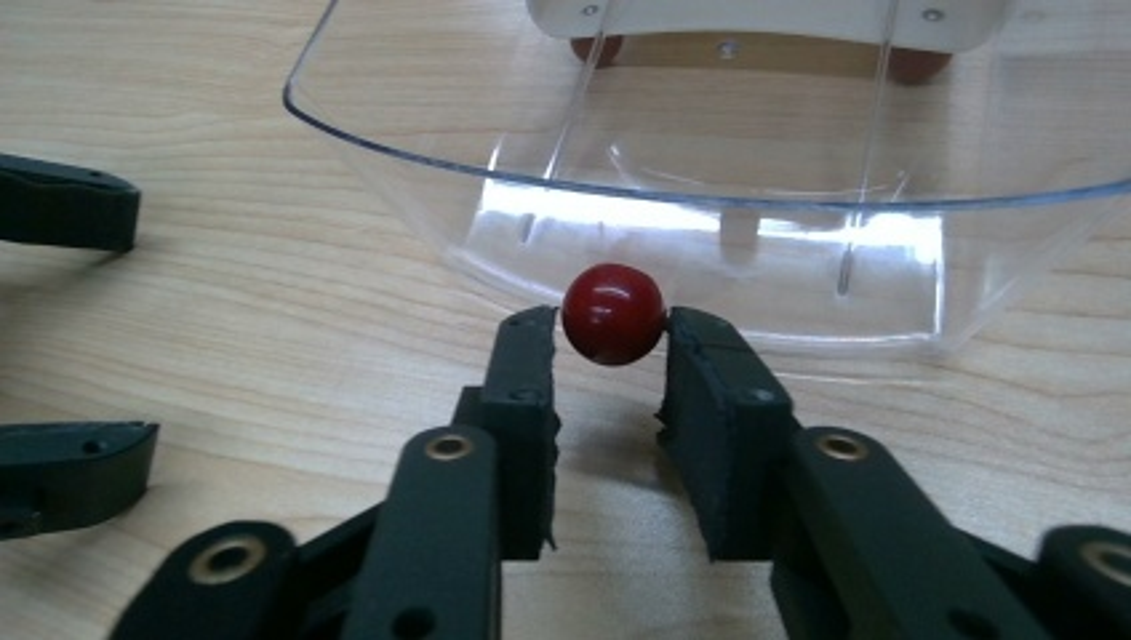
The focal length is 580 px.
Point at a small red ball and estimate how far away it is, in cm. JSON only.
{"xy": [614, 313], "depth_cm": 8.4}
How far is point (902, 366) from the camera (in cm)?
11.5
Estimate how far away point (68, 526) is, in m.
0.112
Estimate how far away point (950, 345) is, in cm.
11.5
